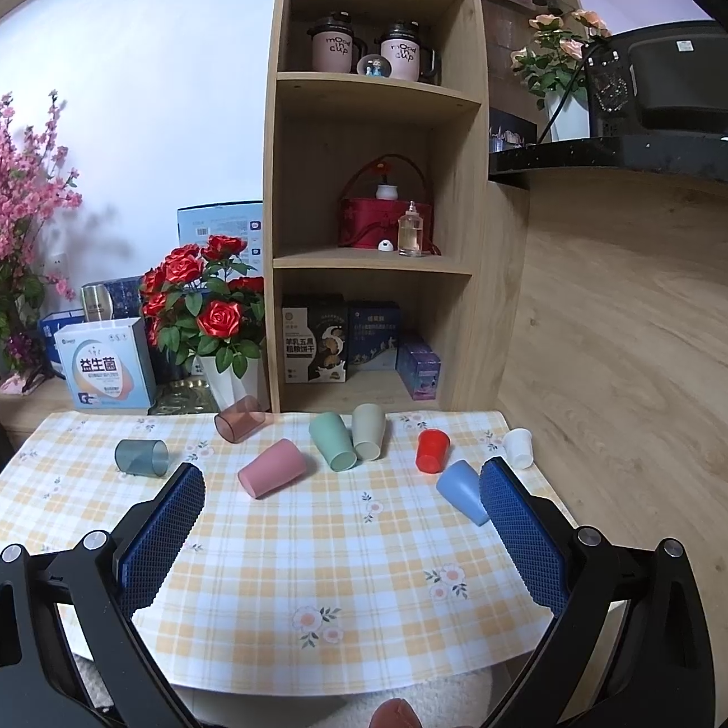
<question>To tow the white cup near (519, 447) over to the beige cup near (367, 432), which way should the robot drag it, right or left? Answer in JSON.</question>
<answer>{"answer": "left"}</answer>
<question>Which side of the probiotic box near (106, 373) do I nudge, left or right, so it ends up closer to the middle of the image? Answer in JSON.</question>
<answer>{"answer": "left"}</answer>
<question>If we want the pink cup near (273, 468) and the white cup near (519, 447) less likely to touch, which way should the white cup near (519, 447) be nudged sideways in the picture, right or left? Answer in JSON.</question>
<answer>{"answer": "right"}</answer>
